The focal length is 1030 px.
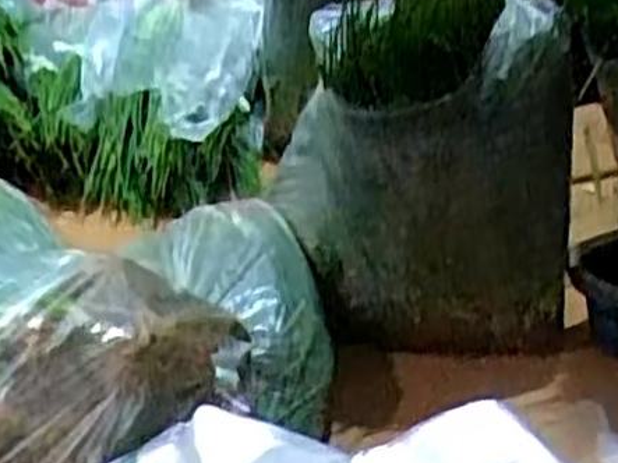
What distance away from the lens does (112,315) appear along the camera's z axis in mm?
1027

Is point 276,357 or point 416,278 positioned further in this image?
point 416,278

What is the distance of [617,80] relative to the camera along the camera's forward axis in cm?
114.1

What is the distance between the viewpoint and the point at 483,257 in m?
1.37

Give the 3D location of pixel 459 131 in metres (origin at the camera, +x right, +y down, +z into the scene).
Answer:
(0.182, -0.120, 1.242)

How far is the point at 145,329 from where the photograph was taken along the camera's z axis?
3.301 ft

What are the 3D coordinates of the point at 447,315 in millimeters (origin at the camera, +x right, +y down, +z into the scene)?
(186, 114, 1394)

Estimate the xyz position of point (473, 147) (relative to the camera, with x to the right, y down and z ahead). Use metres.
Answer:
(0.202, -0.104, 1.265)

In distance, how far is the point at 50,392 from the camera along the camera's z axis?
3.190 ft

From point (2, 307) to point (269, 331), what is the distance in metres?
0.31

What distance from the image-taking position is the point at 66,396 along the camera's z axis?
0.97 meters

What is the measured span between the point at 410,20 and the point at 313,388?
1.478ft

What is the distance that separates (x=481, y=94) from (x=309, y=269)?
30.8 centimetres

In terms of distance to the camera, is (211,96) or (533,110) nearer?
(533,110)

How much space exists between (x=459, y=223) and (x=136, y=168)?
0.66m

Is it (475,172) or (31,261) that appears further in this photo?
(475,172)

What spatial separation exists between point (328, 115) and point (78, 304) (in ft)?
1.18

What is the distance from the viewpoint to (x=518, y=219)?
4.472ft

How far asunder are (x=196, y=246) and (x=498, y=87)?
44.4 centimetres

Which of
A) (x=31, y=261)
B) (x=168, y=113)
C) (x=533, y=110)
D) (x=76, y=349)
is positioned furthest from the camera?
(x=168, y=113)

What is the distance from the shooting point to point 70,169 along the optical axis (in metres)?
1.79

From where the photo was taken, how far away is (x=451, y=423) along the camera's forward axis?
2.901 ft

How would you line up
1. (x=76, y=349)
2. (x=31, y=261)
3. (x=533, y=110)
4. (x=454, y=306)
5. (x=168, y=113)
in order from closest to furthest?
(x=76, y=349) < (x=31, y=261) < (x=533, y=110) < (x=454, y=306) < (x=168, y=113)
